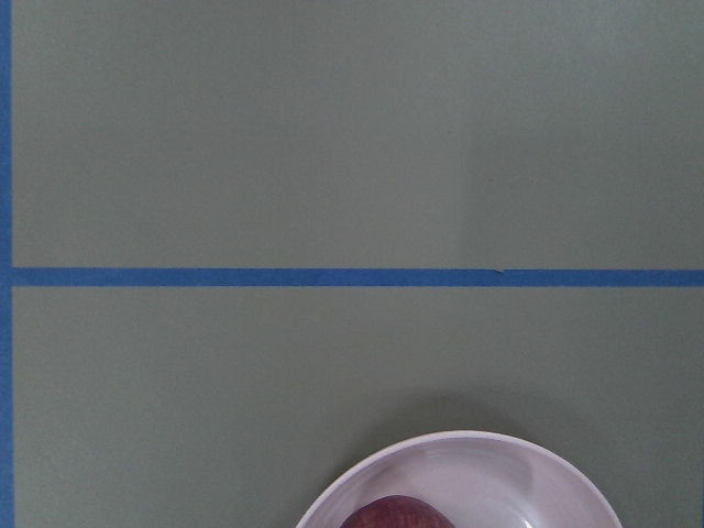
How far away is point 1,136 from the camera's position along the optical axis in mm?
268

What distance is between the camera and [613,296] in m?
0.298

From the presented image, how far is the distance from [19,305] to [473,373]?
25.3 centimetres

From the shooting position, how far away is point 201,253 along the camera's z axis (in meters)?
0.279

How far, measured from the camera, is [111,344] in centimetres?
27.8

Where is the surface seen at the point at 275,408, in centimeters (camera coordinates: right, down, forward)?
(-4.3, 8.0, 28.6)

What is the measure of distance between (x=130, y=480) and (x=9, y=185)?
0.172 metres

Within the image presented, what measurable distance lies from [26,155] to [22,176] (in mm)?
11

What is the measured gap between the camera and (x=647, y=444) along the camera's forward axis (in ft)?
0.997

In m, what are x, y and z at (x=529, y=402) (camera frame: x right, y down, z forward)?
(0.103, 0.079, 0.297)

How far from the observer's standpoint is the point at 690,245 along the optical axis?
11.83 inches

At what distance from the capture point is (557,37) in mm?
289

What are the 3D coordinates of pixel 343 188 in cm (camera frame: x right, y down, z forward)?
(-0.5, -4.3, 28.3)

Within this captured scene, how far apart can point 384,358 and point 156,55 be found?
206mm

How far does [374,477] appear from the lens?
0.277 m

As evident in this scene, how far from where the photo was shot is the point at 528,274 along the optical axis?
11.57 inches

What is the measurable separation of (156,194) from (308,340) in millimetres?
115

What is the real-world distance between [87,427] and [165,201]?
0.428 ft
